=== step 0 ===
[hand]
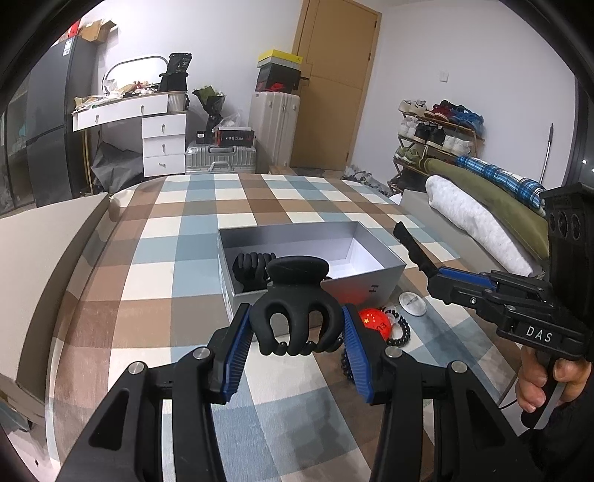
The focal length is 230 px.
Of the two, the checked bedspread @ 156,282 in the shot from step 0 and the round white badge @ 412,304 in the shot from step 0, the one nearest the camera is the checked bedspread.
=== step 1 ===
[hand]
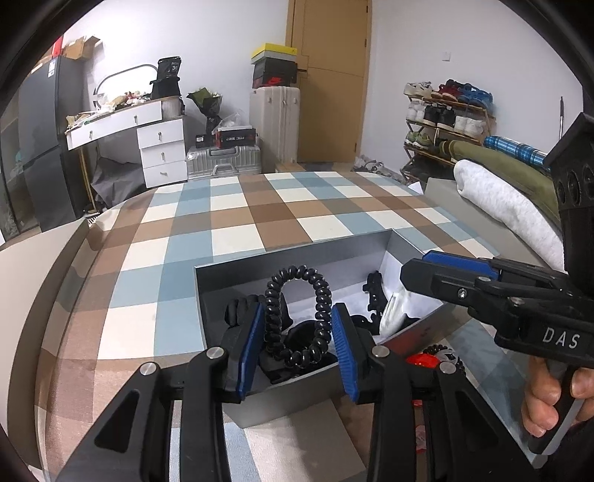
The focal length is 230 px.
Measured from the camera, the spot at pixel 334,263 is 20.1 cm away.
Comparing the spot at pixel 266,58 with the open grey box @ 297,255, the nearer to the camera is the open grey box @ 297,255.
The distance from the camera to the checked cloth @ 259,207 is 37.3 cm.
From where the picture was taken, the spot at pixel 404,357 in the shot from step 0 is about 7.1 cm away.
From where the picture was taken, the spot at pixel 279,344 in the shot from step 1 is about 11.7 cm away.
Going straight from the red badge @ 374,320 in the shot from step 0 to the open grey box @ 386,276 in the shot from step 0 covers 4.7 cm.
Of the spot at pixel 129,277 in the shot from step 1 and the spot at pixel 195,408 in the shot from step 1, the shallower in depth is the spot at pixel 195,408 in the shot from step 1.
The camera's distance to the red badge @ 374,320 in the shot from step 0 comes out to 22.1 cm.
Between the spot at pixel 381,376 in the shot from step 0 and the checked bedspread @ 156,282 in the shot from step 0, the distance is 25.1 cm.
